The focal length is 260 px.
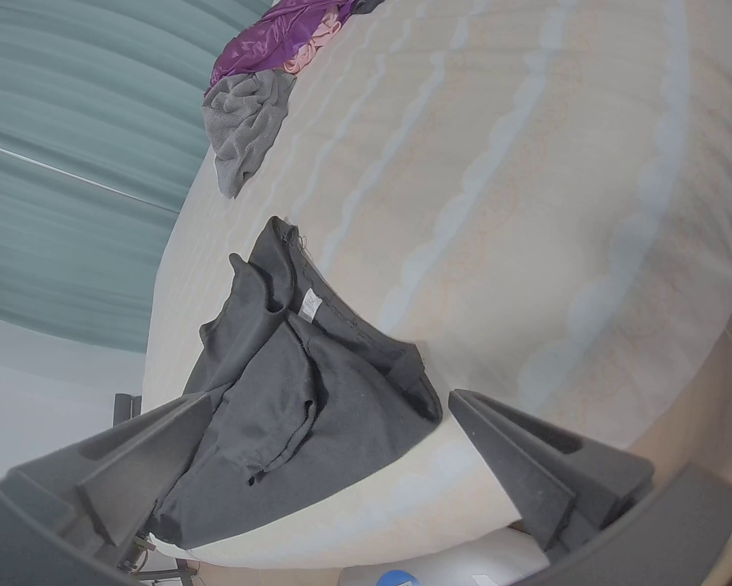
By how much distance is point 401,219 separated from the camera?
0.490 ft

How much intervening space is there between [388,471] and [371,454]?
0.040 ft

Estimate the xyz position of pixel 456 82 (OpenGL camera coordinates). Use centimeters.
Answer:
(6.6, 13.6, -13.7)

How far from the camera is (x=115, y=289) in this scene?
142.1cm

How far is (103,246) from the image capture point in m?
1.182

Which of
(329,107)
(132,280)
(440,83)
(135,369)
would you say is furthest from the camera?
(135,369)

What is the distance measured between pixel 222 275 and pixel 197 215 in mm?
479

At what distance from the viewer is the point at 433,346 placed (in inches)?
4.79

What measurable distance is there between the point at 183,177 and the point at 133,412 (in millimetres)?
2039

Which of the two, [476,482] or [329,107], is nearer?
[476,482]

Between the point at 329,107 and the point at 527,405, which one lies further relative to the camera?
the point at 329,107

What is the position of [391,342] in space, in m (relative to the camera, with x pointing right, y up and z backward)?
(0.014, -0.026, -0.136)

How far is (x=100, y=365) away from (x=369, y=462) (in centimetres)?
282.9

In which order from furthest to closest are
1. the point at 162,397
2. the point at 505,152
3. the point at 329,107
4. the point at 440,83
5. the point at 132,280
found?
the point at 132,280 → the point at 162,397 → the point at 329,107 → the point at 440,83 → the point at 505,152

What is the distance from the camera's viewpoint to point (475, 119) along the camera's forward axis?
126 mm

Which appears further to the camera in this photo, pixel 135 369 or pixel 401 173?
pixel 135 369

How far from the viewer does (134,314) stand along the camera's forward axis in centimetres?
166.0

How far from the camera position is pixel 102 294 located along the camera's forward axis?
1384mm

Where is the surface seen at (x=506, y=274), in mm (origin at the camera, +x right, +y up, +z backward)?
(61, 7, -106)

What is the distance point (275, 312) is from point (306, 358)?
4.3cm

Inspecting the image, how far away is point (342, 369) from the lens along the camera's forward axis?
0.468 ft

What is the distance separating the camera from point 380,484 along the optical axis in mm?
120

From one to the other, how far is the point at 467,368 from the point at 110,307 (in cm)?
252.2
